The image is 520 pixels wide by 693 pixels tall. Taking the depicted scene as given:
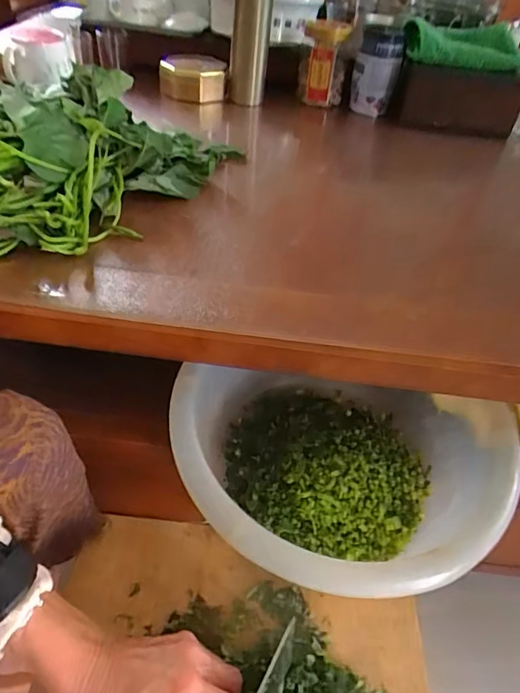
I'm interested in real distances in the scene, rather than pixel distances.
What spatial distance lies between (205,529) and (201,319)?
0.734 feet

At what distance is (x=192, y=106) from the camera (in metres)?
0.866

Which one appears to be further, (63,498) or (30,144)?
(30,144)

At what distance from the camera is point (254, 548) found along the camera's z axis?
14.49 inches

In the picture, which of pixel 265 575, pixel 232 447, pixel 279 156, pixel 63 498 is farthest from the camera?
pixel 279 156

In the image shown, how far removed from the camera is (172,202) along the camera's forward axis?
57.5cm

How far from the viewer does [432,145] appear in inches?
34.91

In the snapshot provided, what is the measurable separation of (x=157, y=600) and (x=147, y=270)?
12.32 inches

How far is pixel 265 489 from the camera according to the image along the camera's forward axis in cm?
49.3

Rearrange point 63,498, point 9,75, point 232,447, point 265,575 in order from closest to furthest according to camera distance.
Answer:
point 63,498, point 265,575, point 232,447, point 9,75

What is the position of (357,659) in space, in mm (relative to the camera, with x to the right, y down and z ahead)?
(85, 274, 418)

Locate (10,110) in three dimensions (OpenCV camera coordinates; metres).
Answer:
(-0.252, -0.238, 0.481)

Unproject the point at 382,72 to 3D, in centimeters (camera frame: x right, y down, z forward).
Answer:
(22.0, -49.2, 85.5)

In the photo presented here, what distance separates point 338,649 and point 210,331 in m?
0.303

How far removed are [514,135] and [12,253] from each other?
0.855 m

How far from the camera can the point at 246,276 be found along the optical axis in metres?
0.460

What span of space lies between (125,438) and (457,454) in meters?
0.372

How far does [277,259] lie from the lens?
1.594 feet

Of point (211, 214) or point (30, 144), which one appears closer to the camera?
point (30, 144)

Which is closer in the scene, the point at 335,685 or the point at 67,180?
the point at 335,685

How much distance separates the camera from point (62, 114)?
0.525 m

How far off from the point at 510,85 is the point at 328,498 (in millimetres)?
776

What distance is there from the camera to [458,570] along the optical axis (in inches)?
14.31
